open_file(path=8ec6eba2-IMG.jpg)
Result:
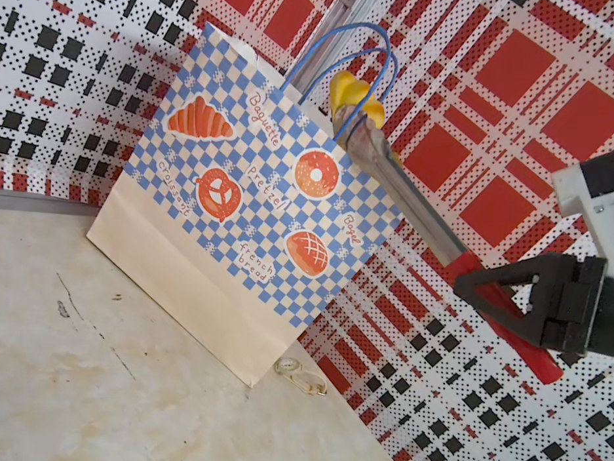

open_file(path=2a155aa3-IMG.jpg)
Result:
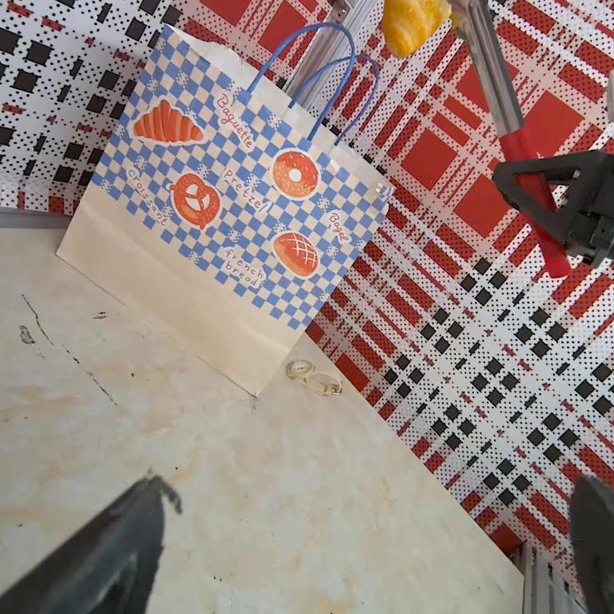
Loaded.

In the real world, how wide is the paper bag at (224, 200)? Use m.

around 0.275 metres

